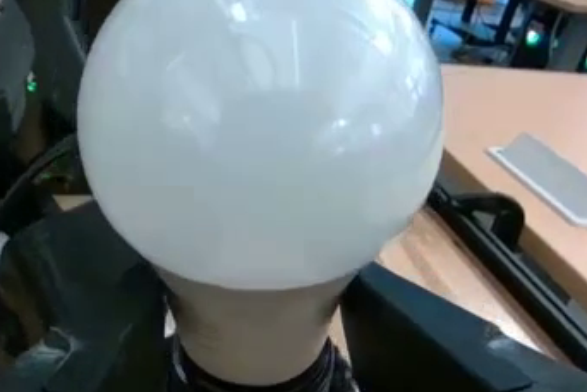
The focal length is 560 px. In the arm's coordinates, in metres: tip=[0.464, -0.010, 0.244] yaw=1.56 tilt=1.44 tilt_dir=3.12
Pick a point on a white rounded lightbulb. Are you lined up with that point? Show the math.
White rounded lightbulb: pixel (263, 141)
Spot straight below the gripper: (273, 282)
Error right in the picture ≈ -0.009 m
Error up in the picture ≈ -0.021 m (measured parallel to the ground, though from here the point appears above the landing spot)
Picture right, in the arm's axes = (cos(yaw), sin(yaw)) = (cos(1.56), sin(1.56)) = (0.011, 1.000)
Picture up, in the arm's axes = (-sin(yaw), cos(yaw)) = (-1.000, 0.011)
Move = error right × picture right + error up × picture up = -0.009 × (0.011, 1.000) + (-0.021) × (-1.000, 0.011) = (0.021, -0.009) m
New position = tip + move = (0.464, -0.010) + (0.021, -0.009) = (0.485, -0.019) m
Length of the move = √(0.021² + (-0.009)²) = 0.023 m
Lined up (within 0.02 m)? 0.023 ≥ 0.02, so no
